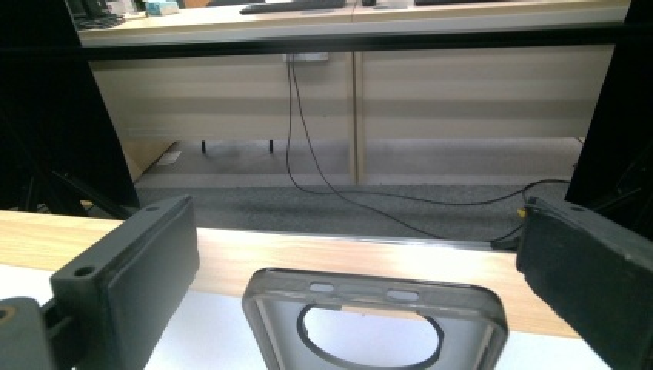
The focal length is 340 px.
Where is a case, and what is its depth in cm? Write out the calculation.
Location: (459, 309)
Edge pixels: (248, 319), (504, 319)
Apparent span = 504 − 248 = 256 px
Physical span ≈ 7.7 cm
Distance from the camera = focal length × physical span ÷ apparent span = 340 × 7.7 ÷ 256 = 10.2 cm
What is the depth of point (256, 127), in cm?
146.6
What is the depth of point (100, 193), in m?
1.316
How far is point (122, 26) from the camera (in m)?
1.304
